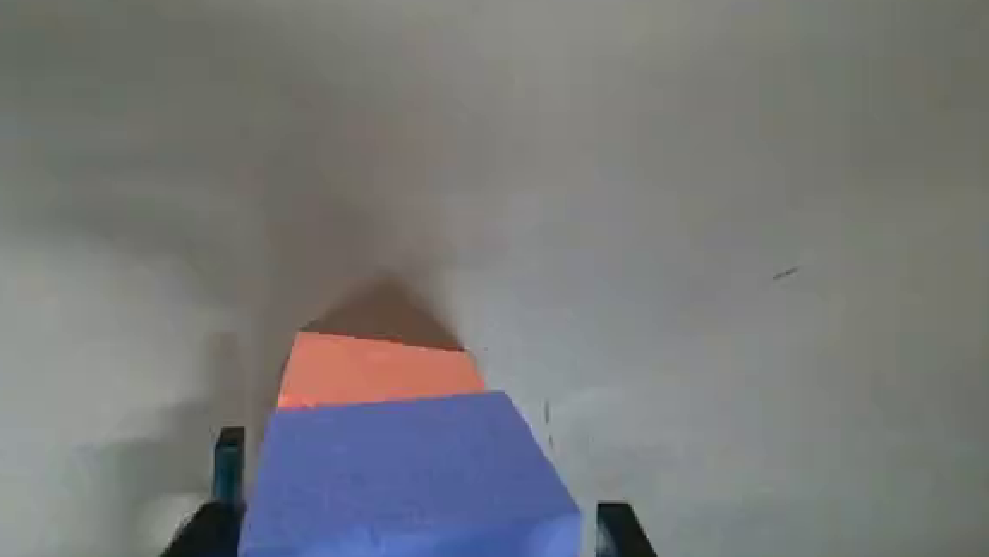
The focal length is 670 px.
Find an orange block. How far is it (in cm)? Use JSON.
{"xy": [376, 370], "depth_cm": 20.1}
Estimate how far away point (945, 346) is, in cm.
26.7
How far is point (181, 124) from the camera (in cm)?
20.4
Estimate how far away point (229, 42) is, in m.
0.202
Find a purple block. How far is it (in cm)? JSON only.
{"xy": [404, 509], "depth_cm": 11.8}
